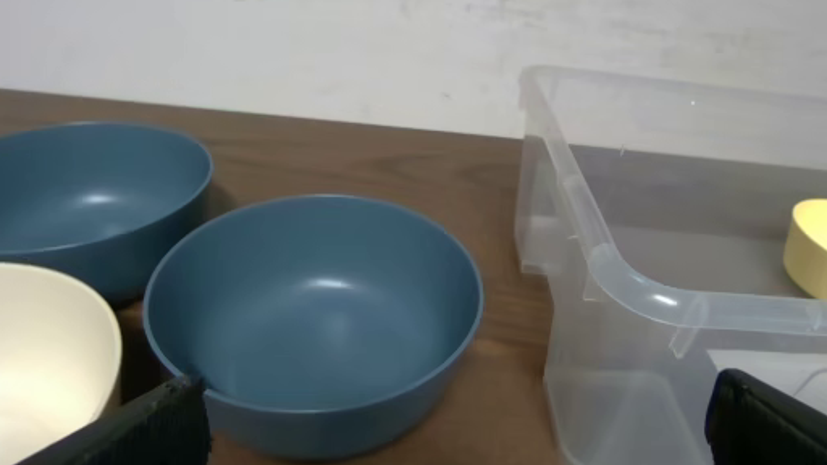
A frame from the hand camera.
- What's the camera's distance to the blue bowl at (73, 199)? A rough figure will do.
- I'd estimate 40 cm.
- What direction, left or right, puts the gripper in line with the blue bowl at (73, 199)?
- Easy: left.
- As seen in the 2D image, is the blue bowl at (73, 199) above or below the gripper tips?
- The blue bowl at (73, 199) appears above the gripper tips in the 2D image.
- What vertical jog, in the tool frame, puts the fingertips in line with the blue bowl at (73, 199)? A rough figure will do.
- You'd move 9 cm down.
